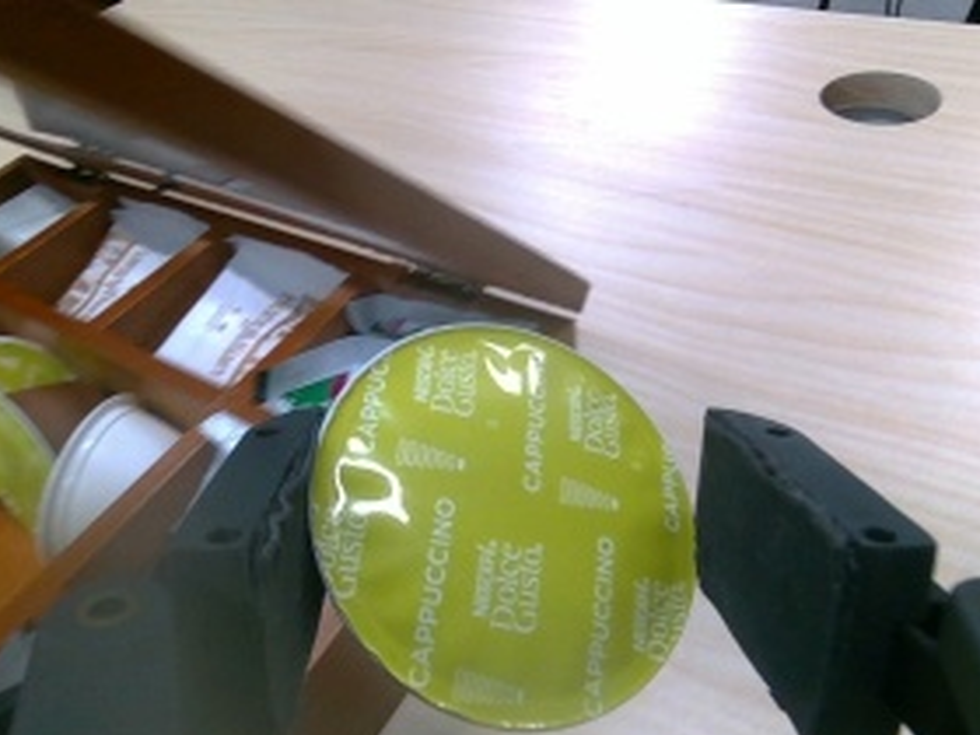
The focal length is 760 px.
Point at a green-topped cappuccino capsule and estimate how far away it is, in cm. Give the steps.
Location: (502, 512)
Edge pixels: (356, 378), (650, 673)
Size in pixels = sqrt((650 - 356)**2 + (673 - 378)**2) = 416 px
Real size ~ 4.8 cm
Distance = focal length * real size / size in pixels = 760 * 4.8 / 416 = 8.8 cm
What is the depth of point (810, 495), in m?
0.073
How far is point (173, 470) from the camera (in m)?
0.186
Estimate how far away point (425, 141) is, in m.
0.374
